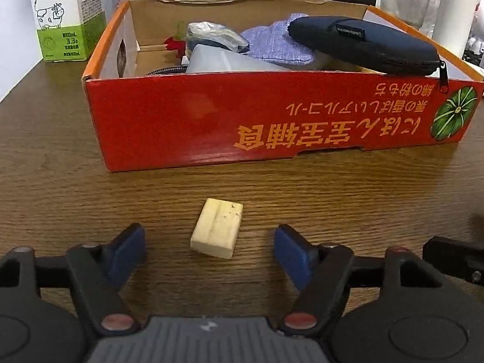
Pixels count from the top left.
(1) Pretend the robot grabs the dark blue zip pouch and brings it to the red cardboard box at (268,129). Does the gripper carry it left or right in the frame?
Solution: left
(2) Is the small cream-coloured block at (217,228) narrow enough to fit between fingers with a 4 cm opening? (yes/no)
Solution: yes
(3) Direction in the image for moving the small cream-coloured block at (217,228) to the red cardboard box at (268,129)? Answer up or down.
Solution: up
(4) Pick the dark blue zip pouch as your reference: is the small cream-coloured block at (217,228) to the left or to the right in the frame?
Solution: left
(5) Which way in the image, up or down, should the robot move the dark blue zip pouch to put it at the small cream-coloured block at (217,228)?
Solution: down
